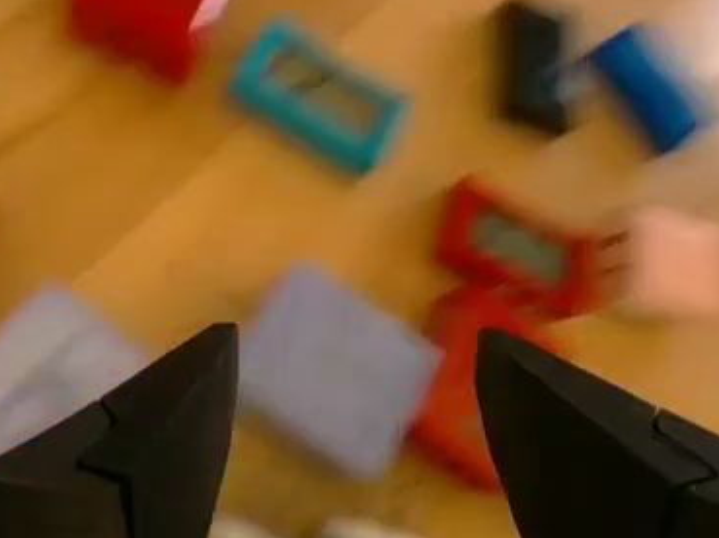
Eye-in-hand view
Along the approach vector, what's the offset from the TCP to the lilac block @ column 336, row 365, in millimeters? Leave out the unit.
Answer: 70
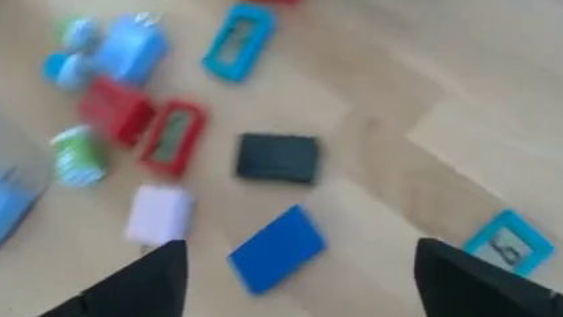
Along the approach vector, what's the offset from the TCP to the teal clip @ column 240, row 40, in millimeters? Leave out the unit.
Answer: 289
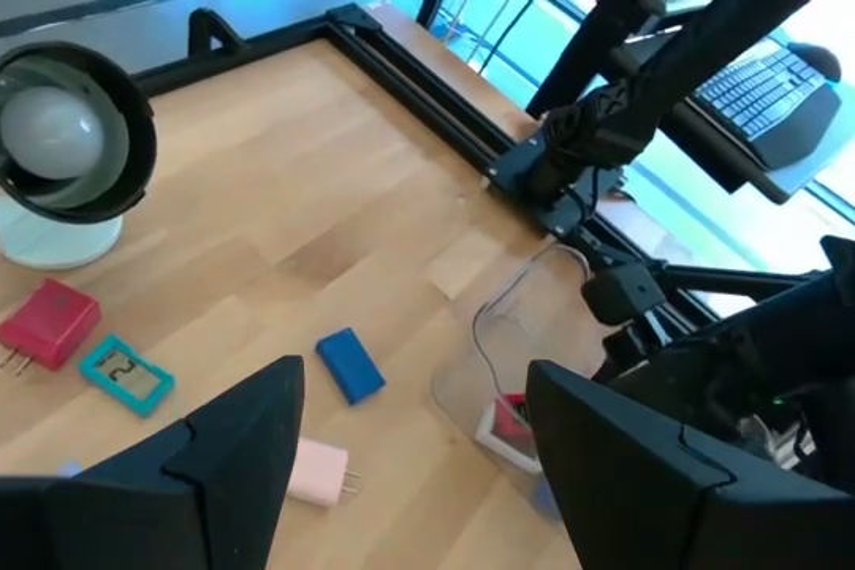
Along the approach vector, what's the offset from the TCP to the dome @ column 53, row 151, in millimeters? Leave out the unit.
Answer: 239
